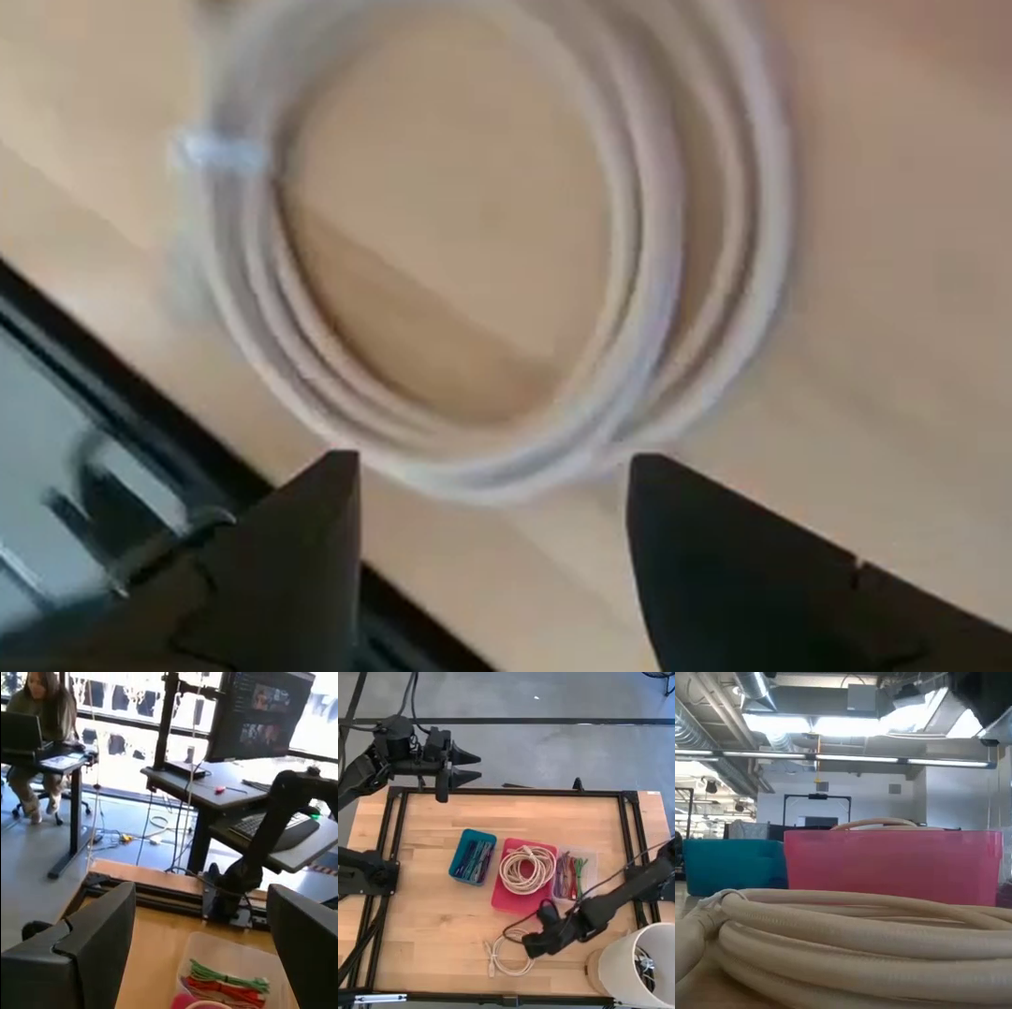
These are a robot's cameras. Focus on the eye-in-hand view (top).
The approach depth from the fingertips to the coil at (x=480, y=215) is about 0.107 m.
